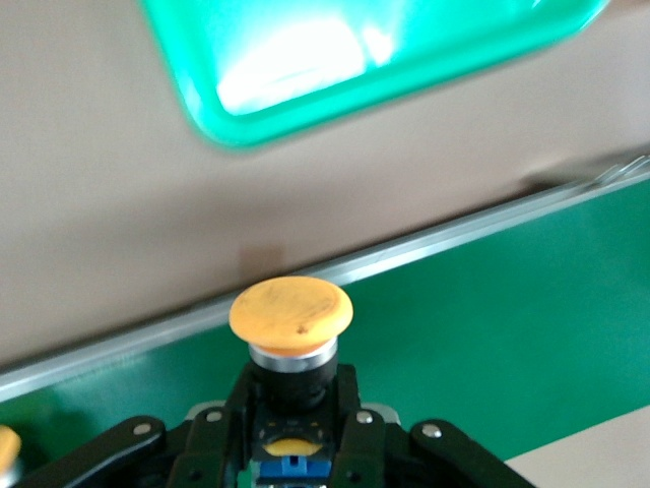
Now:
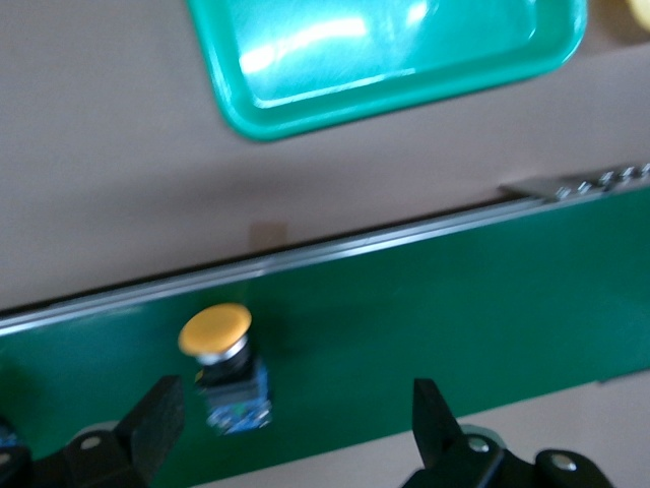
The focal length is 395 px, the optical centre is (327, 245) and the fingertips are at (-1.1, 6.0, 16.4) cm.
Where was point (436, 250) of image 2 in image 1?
[457, 262]
